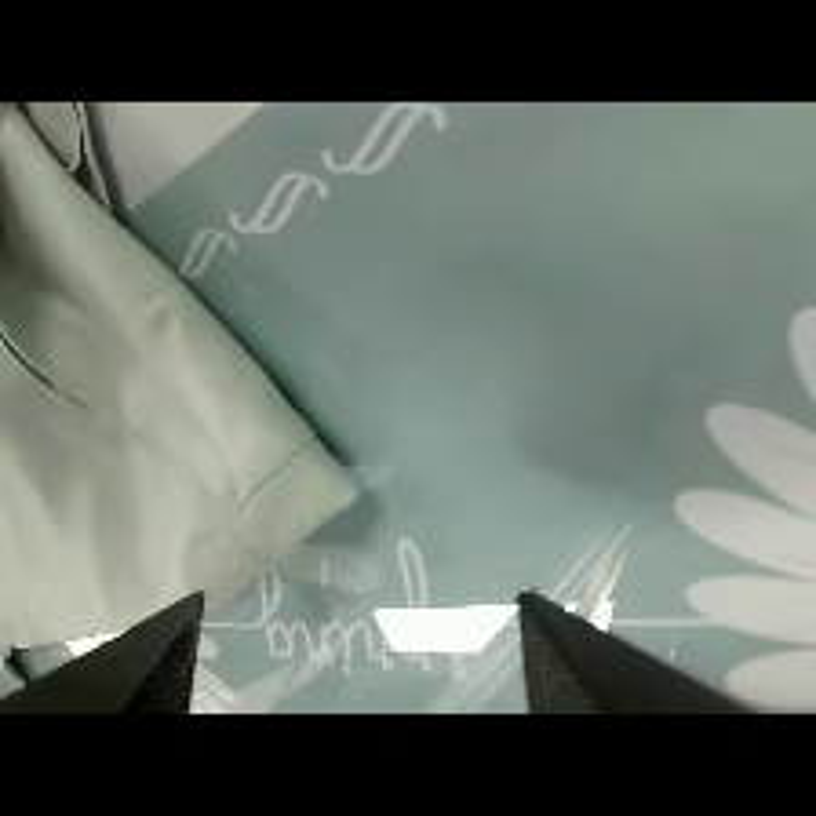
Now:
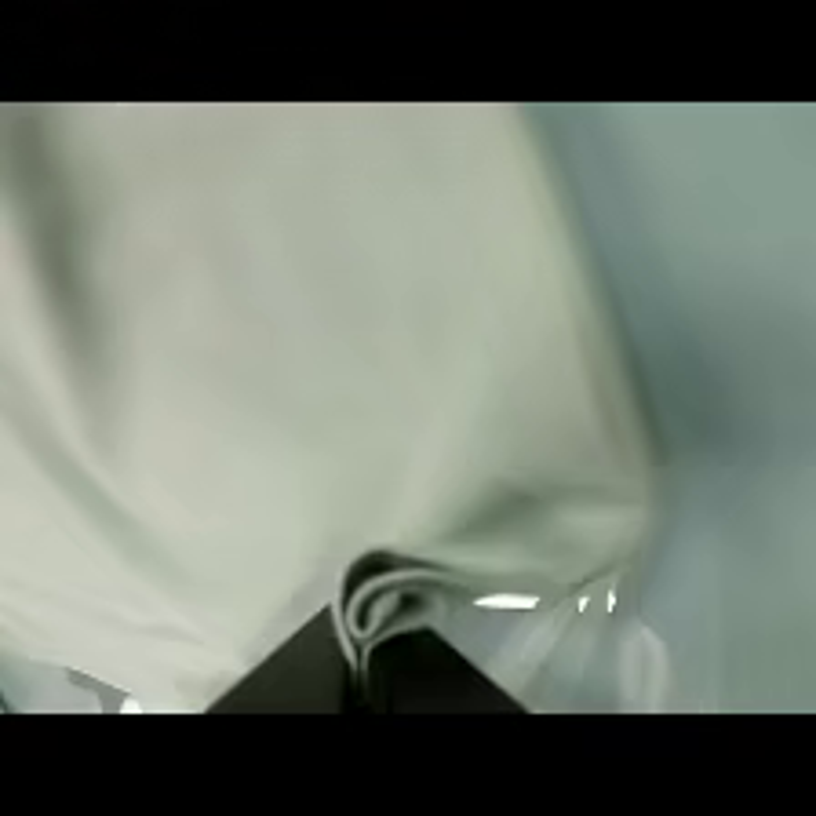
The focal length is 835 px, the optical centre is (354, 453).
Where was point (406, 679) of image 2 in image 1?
on the gripper
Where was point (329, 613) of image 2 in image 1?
moved
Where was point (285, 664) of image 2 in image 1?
on the gripper
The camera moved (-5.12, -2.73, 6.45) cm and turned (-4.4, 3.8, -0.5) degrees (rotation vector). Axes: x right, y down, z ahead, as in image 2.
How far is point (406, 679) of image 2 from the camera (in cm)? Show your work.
In image 1: it moves with the camera, so can't triangulate
Estimated depth: about 14.7 cm
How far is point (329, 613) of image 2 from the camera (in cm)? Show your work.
In image 1: it moved, so can't triangulate
Estimated depth: about 18.0 cm
